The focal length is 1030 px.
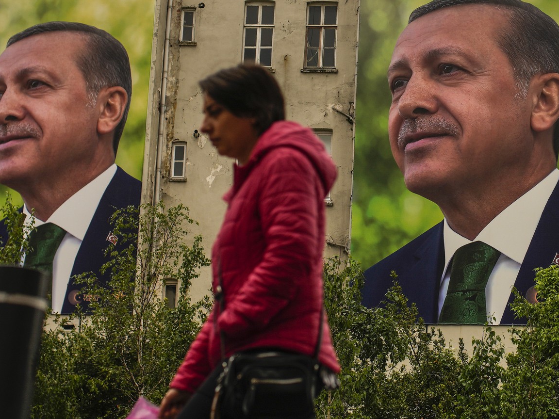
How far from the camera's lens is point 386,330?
2669 cm

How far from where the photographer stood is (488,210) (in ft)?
103

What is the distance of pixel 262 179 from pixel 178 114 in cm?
3177

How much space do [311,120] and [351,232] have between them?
405cm

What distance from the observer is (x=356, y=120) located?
3419 centimetres

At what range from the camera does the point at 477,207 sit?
31348 millimetres

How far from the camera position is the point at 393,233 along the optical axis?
33166 millimetres

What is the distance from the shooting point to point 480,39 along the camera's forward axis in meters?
31.5

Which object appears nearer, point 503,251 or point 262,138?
point 262,138

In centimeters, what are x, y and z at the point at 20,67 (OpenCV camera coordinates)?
(-886, -485, 3519)

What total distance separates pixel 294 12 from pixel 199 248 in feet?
39.3

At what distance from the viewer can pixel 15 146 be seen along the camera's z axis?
34500mm

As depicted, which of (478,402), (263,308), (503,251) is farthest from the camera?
(503,251)

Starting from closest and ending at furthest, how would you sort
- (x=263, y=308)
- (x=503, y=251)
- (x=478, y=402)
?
(x=263, y=308), (x=478, y=402), (x=503, y=251)

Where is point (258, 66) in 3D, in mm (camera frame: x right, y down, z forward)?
(-84, -565, 4085)

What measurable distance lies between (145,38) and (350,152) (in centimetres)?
836

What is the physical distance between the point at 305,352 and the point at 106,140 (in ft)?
103

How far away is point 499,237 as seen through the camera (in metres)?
31.0

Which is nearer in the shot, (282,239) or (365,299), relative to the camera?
(282,239)

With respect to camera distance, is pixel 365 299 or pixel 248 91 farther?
pixel 365 299

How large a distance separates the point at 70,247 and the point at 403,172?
10990mm

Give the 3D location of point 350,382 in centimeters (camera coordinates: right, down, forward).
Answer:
(156, 381, 2274)

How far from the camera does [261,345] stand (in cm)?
362
